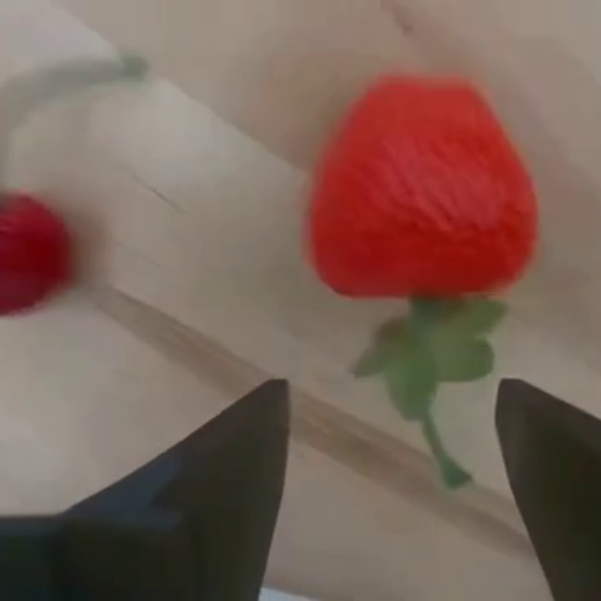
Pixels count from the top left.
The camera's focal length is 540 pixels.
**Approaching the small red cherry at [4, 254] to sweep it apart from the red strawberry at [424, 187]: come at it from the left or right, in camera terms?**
Right

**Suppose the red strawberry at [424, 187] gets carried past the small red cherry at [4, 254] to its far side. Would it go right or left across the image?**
Left

